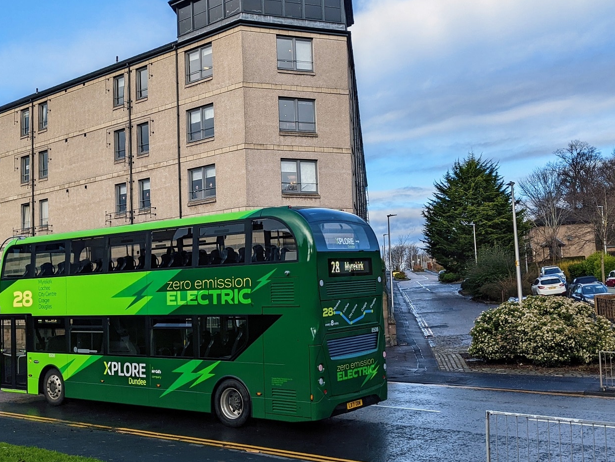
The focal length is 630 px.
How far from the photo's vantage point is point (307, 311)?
11.6 m

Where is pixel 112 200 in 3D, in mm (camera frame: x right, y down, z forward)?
(-10504, -1619, 33399)

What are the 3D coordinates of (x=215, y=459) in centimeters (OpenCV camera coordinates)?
(-151, 377, 1018)

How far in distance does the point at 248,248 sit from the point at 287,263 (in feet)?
3.32

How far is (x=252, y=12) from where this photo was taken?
29.7 meters

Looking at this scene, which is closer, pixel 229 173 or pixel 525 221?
pixel 229 173

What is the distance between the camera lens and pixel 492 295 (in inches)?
1798

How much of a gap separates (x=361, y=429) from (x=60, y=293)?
326 inches

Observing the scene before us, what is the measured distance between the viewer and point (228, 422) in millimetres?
12823

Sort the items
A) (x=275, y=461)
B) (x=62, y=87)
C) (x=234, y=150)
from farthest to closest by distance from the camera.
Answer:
1. (x=62, y=87)
2. (x=234, y=150)
3. (x=275, y=461)

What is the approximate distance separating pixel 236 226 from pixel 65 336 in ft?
20.2

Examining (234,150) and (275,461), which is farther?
(234,150)

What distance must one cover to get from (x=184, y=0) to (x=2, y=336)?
20.7m

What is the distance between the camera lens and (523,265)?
5804 cm

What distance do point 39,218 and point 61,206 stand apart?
2.42 metres

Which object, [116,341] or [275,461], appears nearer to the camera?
[275,461]

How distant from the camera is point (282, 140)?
29.5 m

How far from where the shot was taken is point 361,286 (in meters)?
12.7

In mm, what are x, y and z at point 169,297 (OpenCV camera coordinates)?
(-3048, 1468, 13644)

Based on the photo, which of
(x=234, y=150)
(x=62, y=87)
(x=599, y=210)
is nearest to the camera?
(x=234, y=150)

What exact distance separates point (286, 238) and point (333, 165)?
1856 centimetres

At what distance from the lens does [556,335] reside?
20293 mm

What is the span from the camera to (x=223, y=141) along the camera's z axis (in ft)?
96.9
